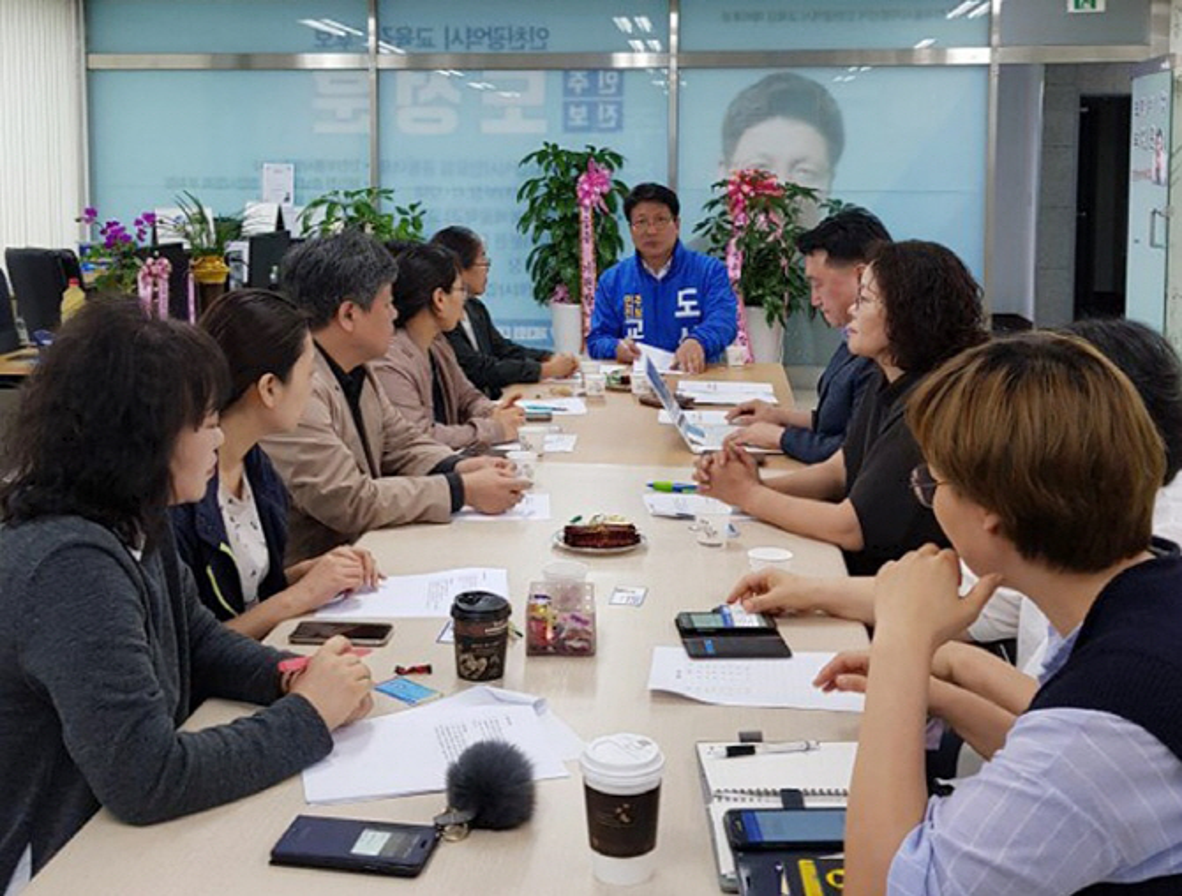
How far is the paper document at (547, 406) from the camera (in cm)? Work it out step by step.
Edge pixels: (515, 404), (585, 404)
True size ≈ 23.9 cm
Size in the image = 585 - 515 = 70 px
Focal length ≈ 1350 px
Distance = focal length × true size / size in the image = 1350 × 23.9 / 70 = 460.9 cm
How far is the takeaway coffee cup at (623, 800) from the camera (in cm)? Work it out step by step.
Edge pixels: (624, 732), (624, 886)
True size ≈ 15.4 cm
Size in the image = 886 - 732 = 154 px
Distance = focal length × true size / size in the image = 1350 × 15.4 / 154 = 135.0 cm
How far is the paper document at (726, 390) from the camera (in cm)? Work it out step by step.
Edge pixels: (676, 391), (775, 394)
True size ≈ 35.6 cm
Size in the image = √((775 - 676)² + (394 - 391)²) = 99 px
Distance = focal length × true size / size in the image = 1350 × 35.6 / 99 = 485.5 cm
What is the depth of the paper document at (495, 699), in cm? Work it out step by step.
Edge pixels: (440, 699), (579, 754)
True size ≈ 20.4 cm
Size in the image = √((579 - 440)² + (754 - 699)²) = 149 px
Distance = focal length × true size / size in the image = 1350 × 20.4 / 149 = 184.8 cm
